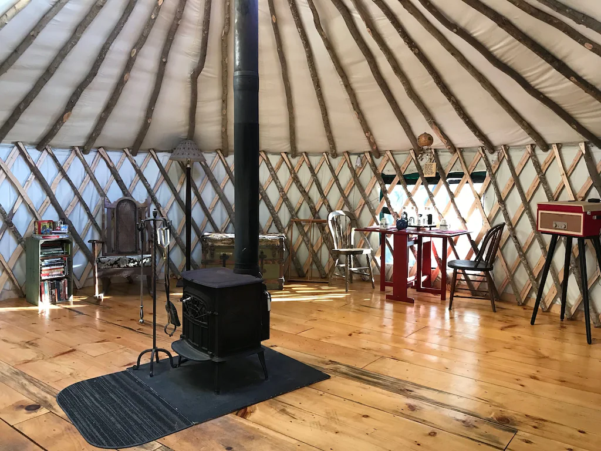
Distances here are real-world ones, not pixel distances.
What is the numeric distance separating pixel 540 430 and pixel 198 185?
174 inches

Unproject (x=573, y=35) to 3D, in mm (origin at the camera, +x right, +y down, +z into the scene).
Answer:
(1656, -1151, 2975)

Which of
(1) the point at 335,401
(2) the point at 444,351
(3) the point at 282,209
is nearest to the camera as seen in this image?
(1) the point at 335,401

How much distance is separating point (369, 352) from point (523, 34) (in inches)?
90.5

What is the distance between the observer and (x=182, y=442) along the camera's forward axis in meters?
2.09

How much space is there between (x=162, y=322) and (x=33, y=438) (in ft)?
5.82

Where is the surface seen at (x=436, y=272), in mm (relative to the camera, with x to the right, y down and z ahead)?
(1415, 492, 5109)

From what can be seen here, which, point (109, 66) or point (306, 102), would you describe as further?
point (306, 102)

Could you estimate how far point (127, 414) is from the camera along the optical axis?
2320mm

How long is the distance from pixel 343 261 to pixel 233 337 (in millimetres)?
3159

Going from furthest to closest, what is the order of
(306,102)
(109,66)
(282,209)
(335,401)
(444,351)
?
(282,209) → (306,102) → (109,66) → (444,351) → (335,401)

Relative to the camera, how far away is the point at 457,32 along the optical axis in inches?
133

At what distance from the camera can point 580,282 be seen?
405cm

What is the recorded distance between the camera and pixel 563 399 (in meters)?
2.54

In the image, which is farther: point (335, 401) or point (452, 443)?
point (335, 401)

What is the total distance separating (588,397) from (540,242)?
1.97m

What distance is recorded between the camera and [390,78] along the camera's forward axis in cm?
428

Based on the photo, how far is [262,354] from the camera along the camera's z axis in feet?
9.00

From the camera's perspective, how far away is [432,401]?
98.2 inches

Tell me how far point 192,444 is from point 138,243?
3262 millimetres

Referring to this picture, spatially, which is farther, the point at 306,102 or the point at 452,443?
the point at 306,102

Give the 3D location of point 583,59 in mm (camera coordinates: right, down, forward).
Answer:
(1842, -1082, 3191)

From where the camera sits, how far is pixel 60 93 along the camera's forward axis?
418 cm
